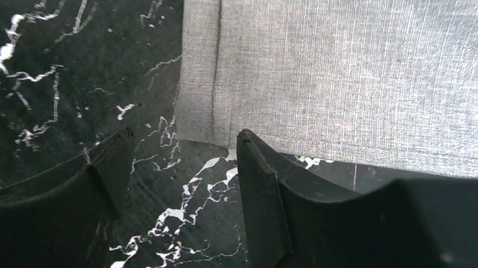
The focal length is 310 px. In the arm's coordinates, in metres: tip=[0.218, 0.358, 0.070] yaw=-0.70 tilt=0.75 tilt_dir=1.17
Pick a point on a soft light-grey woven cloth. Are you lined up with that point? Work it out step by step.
Soft light-grey woven cloth: pixel (343, 38)
Going straight down, the gripper lands at: (202, 118)
Error right in the image ≈ 0.076 m
Error up in the image ≈ 0.046 m
Image right, in the arm's axes = (cos(yaw), sin(yaw)) = (cos(-0.70), sin(-0.70)) = (0.765, -0.644)
Image up, in the arm's axes = (-sin(yaw), cos(yaw)) = (0.644, 0.765)
Move = error right · image right + error up · image up = 0.076 · (0.765, -0.644) + 0.046 · (0.644, 0.765) = (0.088, -0.014) m
Goal = tip + move = (0.218, 0.358) + (0.088, -0.014) = (0.306, 0.344) m
Length of the move = √(0.088² + (-0.014)²) = 0.089 m
Lined up (within 0.02 m)? 0.089 ≥ 0.02, so no
